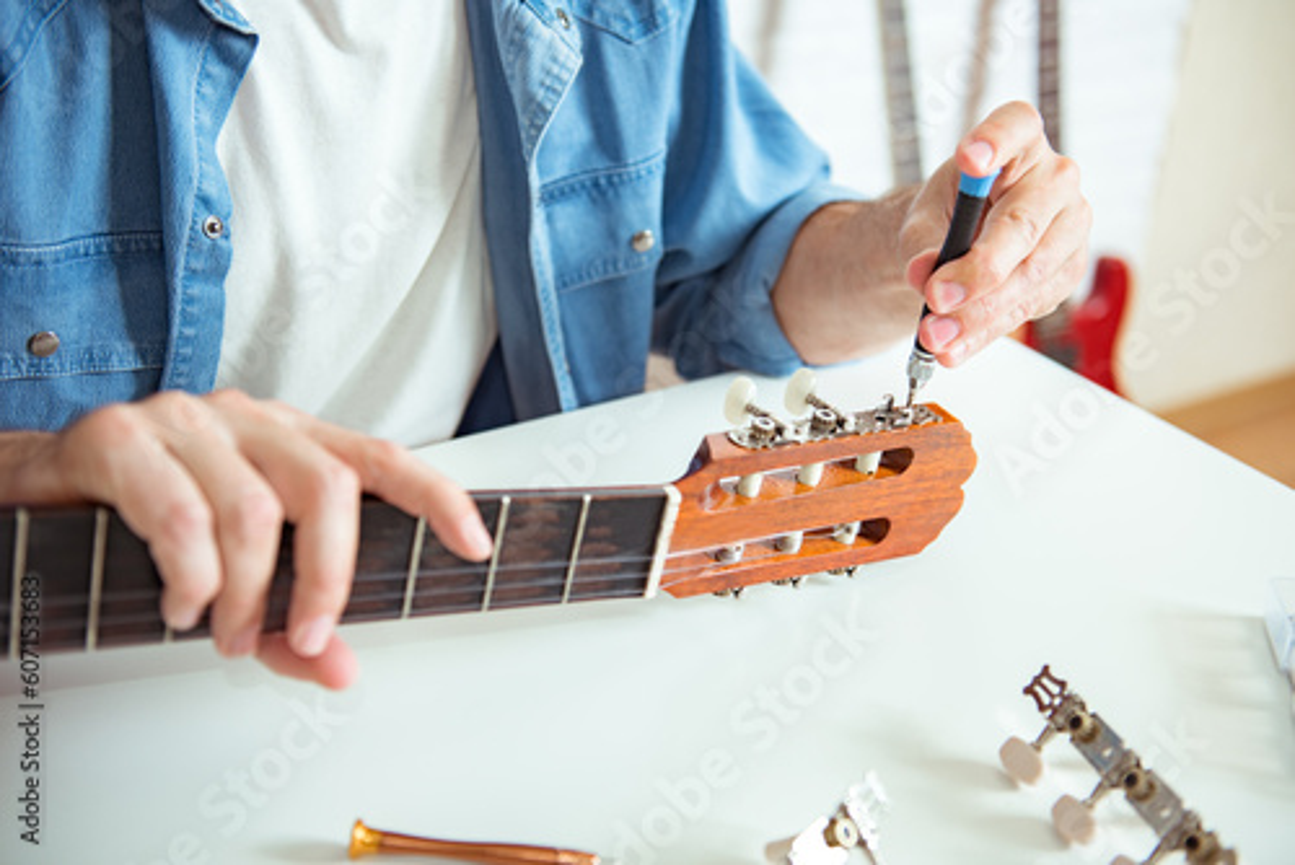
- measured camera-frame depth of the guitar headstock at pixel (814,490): 35 inches
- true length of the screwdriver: 5 inches
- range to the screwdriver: 35 inches
